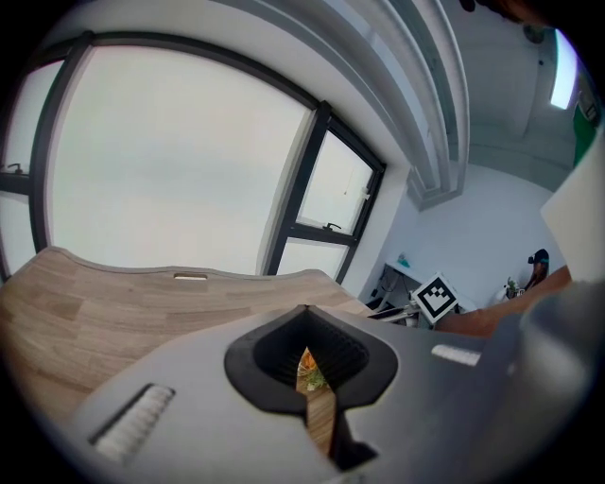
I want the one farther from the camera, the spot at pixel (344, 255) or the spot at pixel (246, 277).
The spot at pixel (344, 255)
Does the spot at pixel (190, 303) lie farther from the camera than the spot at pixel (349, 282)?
No
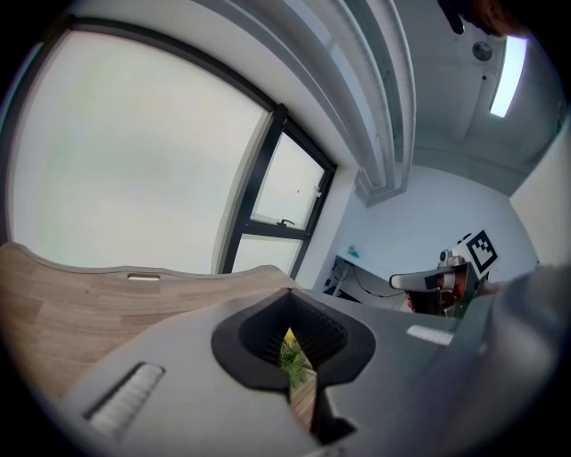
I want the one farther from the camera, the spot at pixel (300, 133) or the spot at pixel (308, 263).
The spot at pixel (308, 263)
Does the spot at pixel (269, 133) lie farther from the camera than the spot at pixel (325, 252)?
No
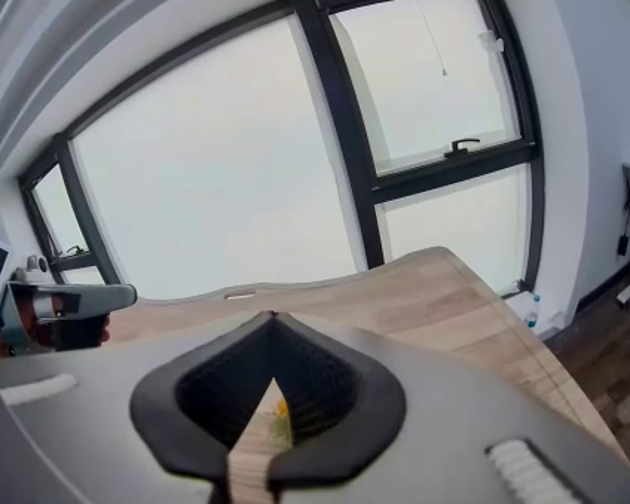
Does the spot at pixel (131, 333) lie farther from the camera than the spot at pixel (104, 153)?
No
